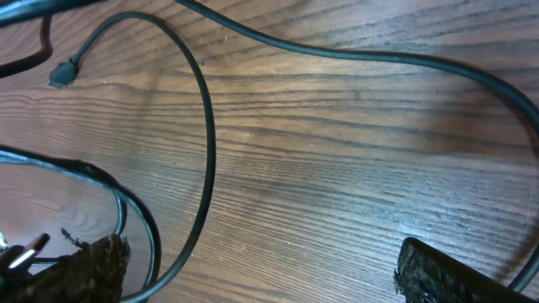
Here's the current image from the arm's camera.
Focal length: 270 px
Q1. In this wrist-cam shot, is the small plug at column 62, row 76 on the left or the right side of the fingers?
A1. left

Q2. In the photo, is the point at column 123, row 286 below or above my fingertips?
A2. below

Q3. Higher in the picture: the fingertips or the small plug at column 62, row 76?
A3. the small plug at column 62, row 76

